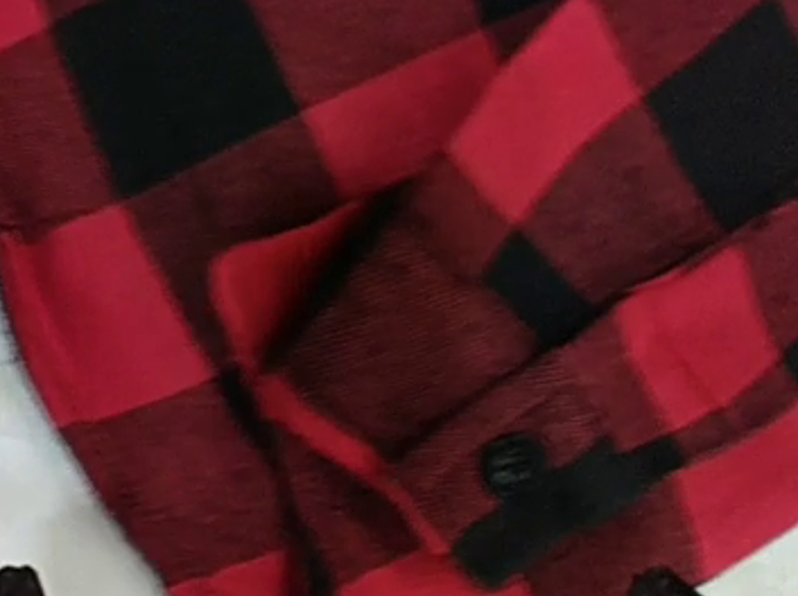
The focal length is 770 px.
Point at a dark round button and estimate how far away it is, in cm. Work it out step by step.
Pixel: (514, 459)
Edges: (484, 476), (543, 447)
Span in pixels = sqrt((543 - 484)**2 + (476 - 447)**2) = 66 px
Real span ~ 1.2 cm
Distance from the camera = focal length * real span / span in pixels = 770 * 1.2 / 66 = 14.0 cm
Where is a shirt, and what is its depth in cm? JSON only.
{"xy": [489, 120], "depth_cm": 13.2}
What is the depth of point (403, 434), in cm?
13.6
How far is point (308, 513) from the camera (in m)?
0.149
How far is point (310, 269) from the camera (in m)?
0.140
